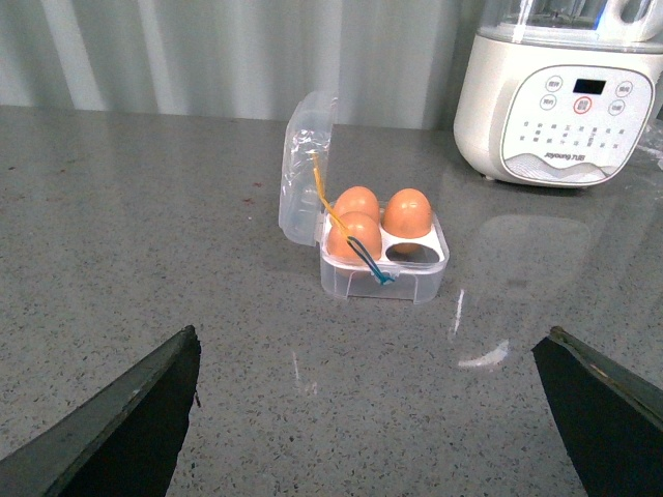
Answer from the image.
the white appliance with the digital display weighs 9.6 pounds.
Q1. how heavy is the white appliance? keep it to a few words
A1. 9.6 pounds

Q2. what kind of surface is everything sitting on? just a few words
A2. a dark grey speckled countertop

Q3. Distance from camera: which is greater, the box located at x=383, y=274 or the surface at x=36, y=54? Reply in plain English.
A3. I'd go with the surface at x=36, y=54.

Q4. I want to know how far the surface at x=462, y=372 is from the camera. Report lengths in m. Reply in plain English.
A4. About 0.267 m from the camera.

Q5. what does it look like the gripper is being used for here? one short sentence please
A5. it seems to be handling eggs or the small clear carton that holds them.

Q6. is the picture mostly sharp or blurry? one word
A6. sharp

